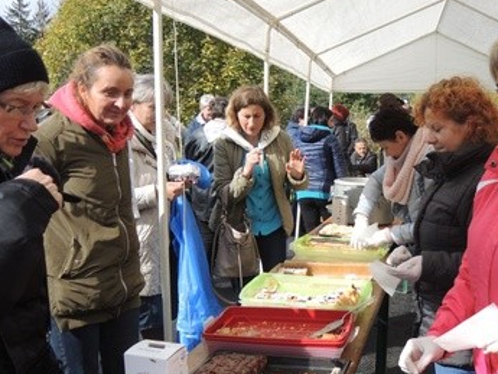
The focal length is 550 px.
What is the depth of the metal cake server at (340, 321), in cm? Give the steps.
Edge pixels: (311, 336), (368, 304)
Real size ≈ 24.0 cm
Size in the image = √((368 − 311)² + (336 − 304)²) = 65 px
Depth = focal length × real size / size in the image = 550 × 24.0 / 65 = 203.1 cm
